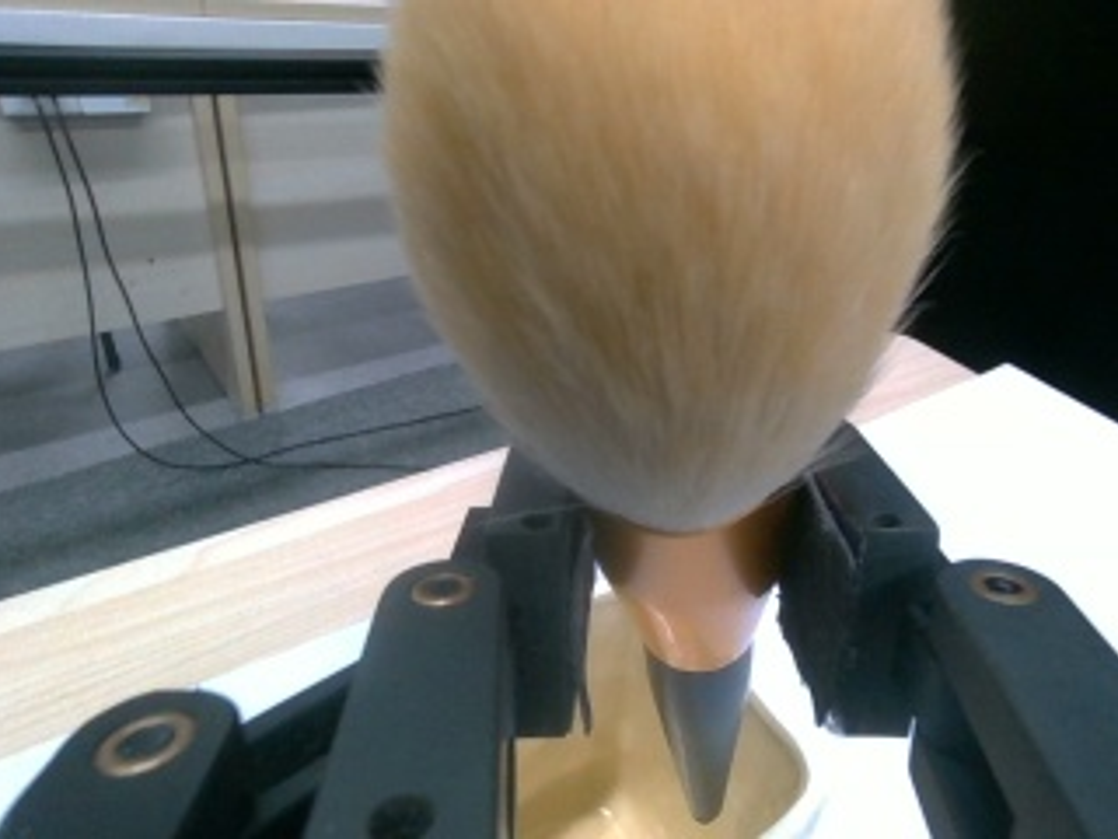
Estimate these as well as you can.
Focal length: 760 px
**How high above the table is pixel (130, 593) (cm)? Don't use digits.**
Zero centimetres

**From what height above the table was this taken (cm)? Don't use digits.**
Twenty-eight centimetres

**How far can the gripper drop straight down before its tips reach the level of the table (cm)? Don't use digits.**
Twenty-one centimetres

